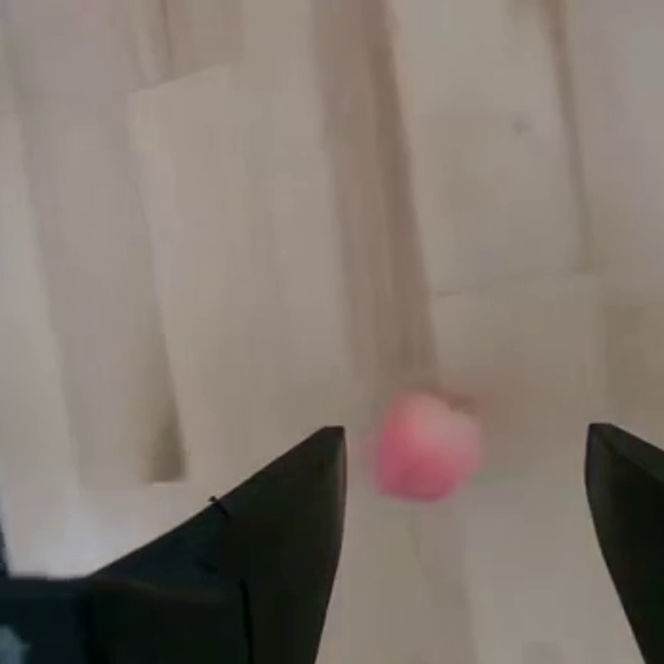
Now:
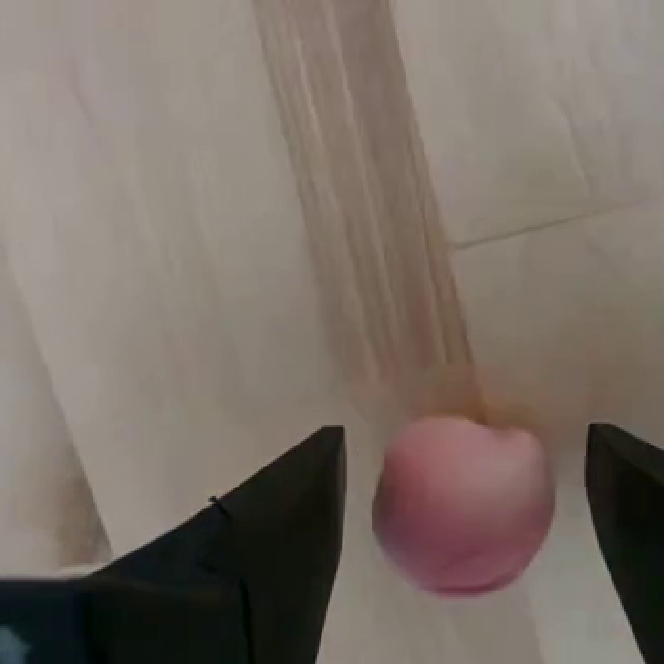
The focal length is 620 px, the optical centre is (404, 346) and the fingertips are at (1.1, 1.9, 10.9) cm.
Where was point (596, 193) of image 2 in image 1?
[521, 269]
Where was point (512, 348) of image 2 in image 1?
[463, 358]
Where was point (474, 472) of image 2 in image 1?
[436, 429]
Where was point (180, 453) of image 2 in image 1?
[246, 411]
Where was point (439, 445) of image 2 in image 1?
[415, 412]
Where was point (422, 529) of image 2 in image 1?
[399, 462]
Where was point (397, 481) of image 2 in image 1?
[387, 433]
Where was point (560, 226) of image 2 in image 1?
[499, 287]
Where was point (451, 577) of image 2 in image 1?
[413, 491]
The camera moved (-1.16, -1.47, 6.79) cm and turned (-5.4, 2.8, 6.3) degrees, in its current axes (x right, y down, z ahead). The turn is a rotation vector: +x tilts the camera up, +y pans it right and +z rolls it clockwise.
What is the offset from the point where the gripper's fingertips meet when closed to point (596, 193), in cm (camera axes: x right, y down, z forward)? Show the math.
Match in image 1: (521, 269)
Lens distortion: small
Corrected for the turn = (521, 269) rotated by (5.4, -2.8, -6.3) degrees = (479, 199)
Disparity in x = 479 − 596 = -117 px
Pixels from centre = 479 − 404 = 75 px
Depth = (focal length × move right − pixels from centre × move ahead) / disparity = (620 × (-1.16) − 75 × 6.79) / (-117) = (-719.2 − 509.25) / (-117) = -1228.45 / (-117) = 10.5 cm
Right of the camera = (x − centre x) × depth / focal length = (596 − 404) × 10.5 / 620 = 3.3 cm
Down from the camera = (y − centre y) × depth / focal length = (193 − 346) × 10.5 / 620 = -2.6 cm
Offset = (right, down, depth) − fingertips = (3.3, -2.6, 10.5) − (1.1, 1.9, 10.9) = (2.2, -4.5, -0.4) cm
Would the fingertips close on that exact spot? no
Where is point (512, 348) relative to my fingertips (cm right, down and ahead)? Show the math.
Match in image 1: (463, 358)
Lens distortion: small
Corrected for the turn = (463, 358) rotated by (5.4, -2.8, -6.3) degrees = (430, 295)
Disparity in x = 430 − 512 = -82 px
Pixels from centre = 430 − 404 = 26 px
Depth = (focal length × move right − pixels from centre × move ahead) / disparity = (620 × (-1.16) − 26 × 6.79) / (-82) = (-719.2 − 176.54) / (-82) = -895.74 / (-82) = 10.9 cm
Right of the camera = (x − centre x) × depth / focal length = (512 − 404) × 10.9 / 620 = 1.9 cm
Down from the camera = (y − centre y) × depth / focal length = (348 − 346) × 10.9 / 620 = 0.0 cm
Offset = (right, down, depth) − fingertips = (1.9, 0.0, 10.9) − (1.1, 1.9, 10.9) = (0.8, -1.9, 0.0) cm
Would the fingertips close on that exact spot? maybe
